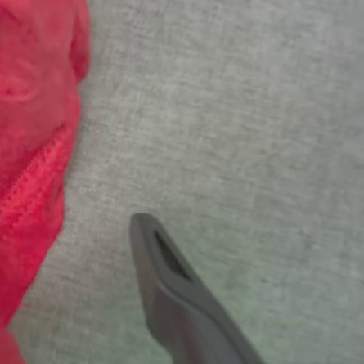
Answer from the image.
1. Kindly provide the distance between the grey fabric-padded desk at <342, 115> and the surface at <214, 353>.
8.3cm
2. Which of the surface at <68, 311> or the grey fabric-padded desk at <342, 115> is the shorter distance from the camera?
the surface at <68, 311>
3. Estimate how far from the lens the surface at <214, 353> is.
7.4cm
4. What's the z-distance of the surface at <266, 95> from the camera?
12.6cm
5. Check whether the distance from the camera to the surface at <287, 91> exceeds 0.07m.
yes
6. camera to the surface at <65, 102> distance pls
10.4cm
